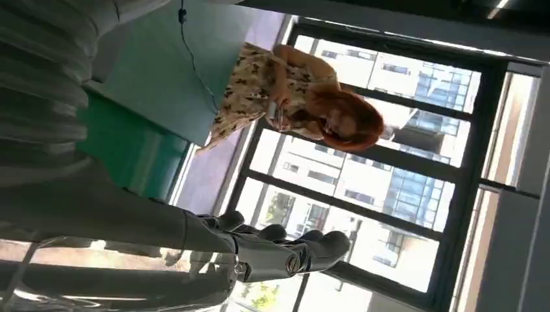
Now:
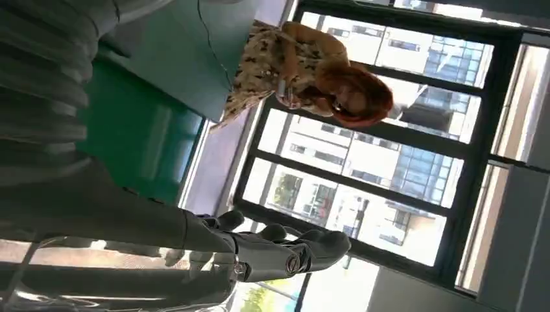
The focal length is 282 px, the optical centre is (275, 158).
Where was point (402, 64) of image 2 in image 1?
[393, 87]
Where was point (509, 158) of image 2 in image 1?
[499, 183]
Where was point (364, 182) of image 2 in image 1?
[357, 202]
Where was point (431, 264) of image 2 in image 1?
[424, 290]
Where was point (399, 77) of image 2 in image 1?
[390, 100]
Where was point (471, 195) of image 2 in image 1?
[463, 219]
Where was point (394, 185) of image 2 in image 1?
[387, 206]
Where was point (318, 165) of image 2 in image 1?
[310, 186]
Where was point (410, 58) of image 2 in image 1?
[401, 81]
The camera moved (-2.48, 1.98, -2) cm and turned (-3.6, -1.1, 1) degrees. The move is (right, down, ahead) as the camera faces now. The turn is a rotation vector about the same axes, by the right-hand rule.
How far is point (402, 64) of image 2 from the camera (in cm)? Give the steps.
In image 1: (393, 87)
Lens distortion: small
With the camera's turn undone = (393, 87) rotated by (3.6, 1.1, -1) degrees = (400, 65)
Shift in x = 400 − 402 = -2 px, too small to triangulate
Estimated depth ≈ 252.7 cm
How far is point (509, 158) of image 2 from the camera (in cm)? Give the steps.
In image 1: (499, 183)
Lens distortion: small
With the camera's turn undone = (499, 183) rotated by (3.6, 1.1, -1) degrees = (507, 161)
Shift in y = 161 − 158 = 3 px, too small to triangulate
Estimated depth ≈ 225.6 cm
